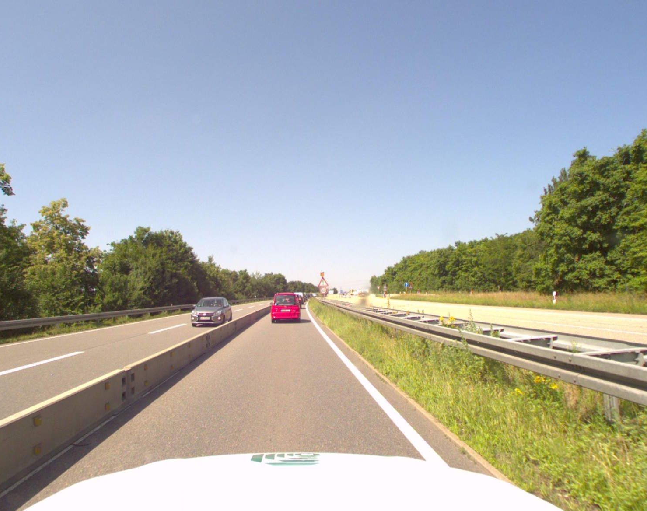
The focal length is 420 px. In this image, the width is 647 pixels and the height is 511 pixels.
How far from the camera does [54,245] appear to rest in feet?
94.5

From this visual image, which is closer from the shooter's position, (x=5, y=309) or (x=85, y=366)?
(x=85, y=366)

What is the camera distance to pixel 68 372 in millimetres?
8094

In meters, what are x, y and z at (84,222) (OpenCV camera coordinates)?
(-19.01, -2.60, 31.94)

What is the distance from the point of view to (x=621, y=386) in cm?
356

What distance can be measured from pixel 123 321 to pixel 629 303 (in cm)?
2584

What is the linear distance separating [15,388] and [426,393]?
6.86 metres

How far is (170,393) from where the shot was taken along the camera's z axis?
6.32 meters

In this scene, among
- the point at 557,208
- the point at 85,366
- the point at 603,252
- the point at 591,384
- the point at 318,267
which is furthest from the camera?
the point at 318,267

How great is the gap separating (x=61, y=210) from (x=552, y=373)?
114 ft

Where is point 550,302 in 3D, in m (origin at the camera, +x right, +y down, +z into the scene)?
(12.65, 2.78, 25.53)

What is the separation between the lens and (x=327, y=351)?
11.1m

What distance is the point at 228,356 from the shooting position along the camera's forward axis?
10.4 m

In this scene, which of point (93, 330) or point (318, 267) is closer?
point (93, 330)

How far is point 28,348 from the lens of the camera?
1247 cm

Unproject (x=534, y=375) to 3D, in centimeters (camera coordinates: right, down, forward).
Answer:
(236, 136, 503)

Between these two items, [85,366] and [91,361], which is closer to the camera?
[85,366]

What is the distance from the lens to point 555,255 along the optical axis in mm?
33958

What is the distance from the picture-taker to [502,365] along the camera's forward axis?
5938mm

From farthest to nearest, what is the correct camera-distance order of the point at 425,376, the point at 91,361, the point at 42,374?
the point at 91,361, the point at 42,374, the point at 425,376

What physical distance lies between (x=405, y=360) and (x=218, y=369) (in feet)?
12.4

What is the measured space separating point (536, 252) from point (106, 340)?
42.6 m

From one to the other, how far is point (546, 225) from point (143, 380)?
3559 cm
